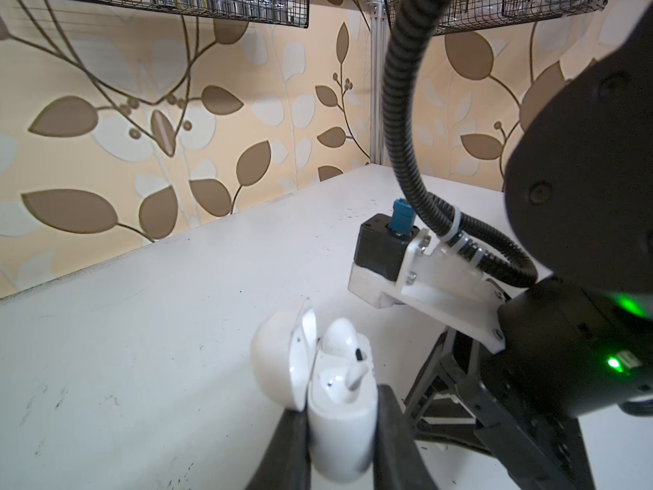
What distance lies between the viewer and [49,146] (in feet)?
1.46

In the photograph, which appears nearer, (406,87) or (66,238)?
(406,87)

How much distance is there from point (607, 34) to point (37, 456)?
92.9cm

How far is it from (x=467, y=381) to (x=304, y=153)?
2.304 ft

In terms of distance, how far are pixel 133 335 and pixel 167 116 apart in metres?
0.37

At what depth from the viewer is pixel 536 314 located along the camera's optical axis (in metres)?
0.12

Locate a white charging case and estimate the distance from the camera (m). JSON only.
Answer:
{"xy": [344, 428], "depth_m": 0.072}

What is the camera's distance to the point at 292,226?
559 mm

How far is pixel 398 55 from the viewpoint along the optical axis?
0.07m

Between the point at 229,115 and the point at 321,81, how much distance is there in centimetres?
26.8

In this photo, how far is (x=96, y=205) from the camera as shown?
19.77 inches

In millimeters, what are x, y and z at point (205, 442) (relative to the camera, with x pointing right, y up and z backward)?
(-101, -156, -238)

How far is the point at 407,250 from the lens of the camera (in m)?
0.15

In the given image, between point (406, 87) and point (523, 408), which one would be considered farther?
point (523, 408)

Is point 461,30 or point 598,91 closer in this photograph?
point 598,91

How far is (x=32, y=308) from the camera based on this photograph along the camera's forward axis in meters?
0.41

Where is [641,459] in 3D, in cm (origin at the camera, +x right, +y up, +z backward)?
(23.9, -15.1, -19.2)

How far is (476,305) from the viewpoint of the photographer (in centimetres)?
14.7
